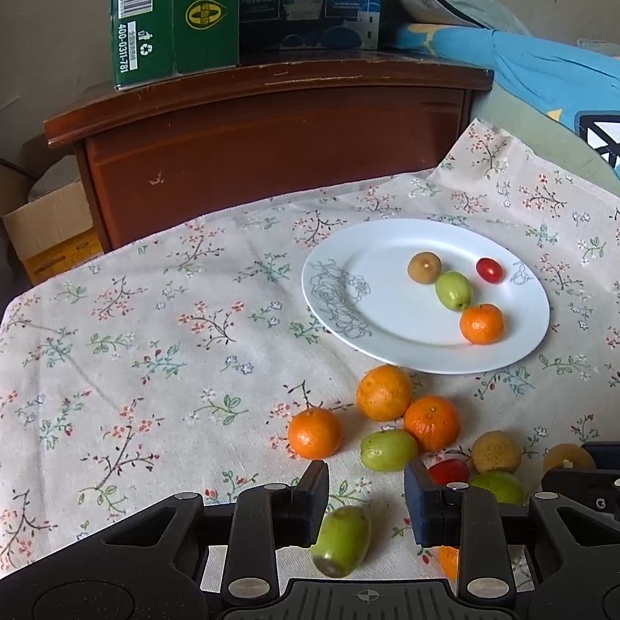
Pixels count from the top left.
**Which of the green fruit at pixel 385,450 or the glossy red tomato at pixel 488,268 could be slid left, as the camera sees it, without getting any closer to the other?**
the green fruit

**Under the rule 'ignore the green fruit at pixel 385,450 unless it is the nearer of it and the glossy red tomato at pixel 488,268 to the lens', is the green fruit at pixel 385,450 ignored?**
no

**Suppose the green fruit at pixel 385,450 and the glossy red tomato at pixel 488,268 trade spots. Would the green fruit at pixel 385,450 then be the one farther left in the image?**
no

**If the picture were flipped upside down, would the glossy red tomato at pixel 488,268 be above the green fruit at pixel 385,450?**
no

